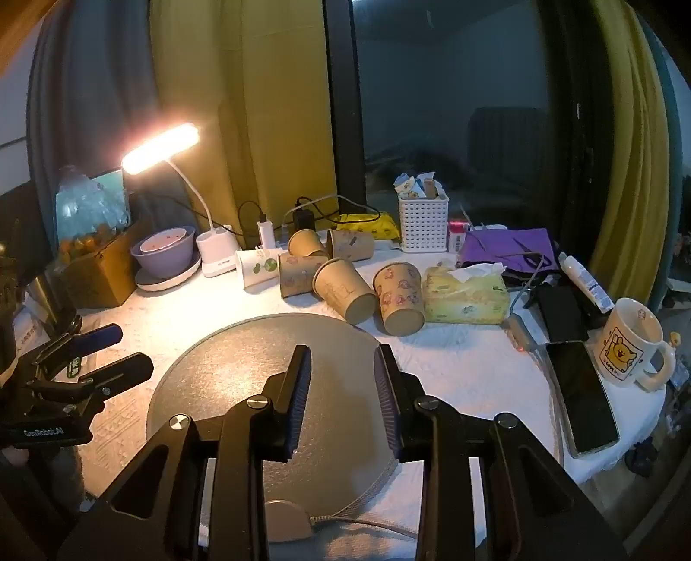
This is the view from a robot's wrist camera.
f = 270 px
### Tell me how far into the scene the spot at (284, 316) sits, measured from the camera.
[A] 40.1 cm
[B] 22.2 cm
[A]

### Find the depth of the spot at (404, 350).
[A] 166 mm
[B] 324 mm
[B]

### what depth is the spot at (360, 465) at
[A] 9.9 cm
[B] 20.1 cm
[B]

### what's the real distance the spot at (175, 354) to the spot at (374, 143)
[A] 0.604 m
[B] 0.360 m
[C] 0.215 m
[A]

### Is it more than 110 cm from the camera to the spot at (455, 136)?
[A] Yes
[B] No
[B]

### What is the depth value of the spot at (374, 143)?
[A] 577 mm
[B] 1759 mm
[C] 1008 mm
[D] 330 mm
[A]

